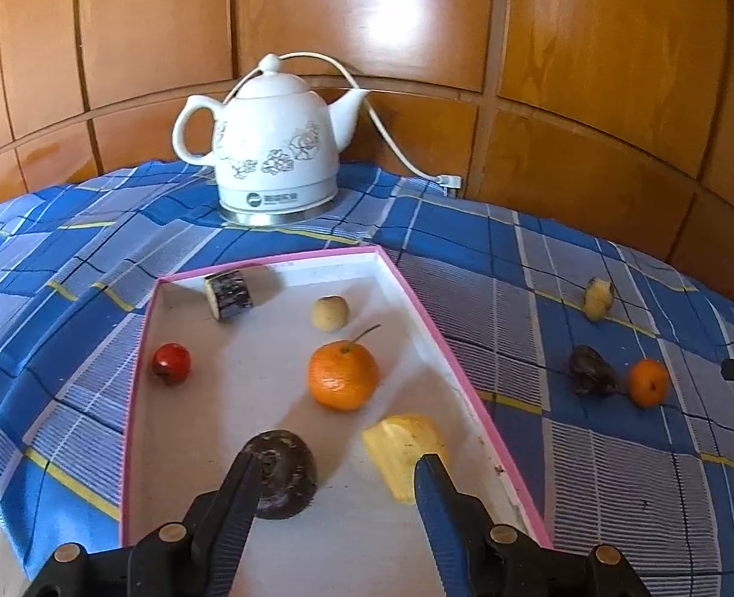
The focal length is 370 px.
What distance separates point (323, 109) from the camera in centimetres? Approximately 38.6 cm.
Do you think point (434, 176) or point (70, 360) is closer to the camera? Point (70, 360).
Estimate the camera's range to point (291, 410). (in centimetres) Approximately 20.9 cm.
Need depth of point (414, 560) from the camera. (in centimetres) Approximately 14.3 cm.
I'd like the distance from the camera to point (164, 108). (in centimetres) Approximately 55.6 cm.
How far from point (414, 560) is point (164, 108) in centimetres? Approximately 75.3 cm.
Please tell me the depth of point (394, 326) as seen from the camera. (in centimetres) Approximately 27.5 cm.
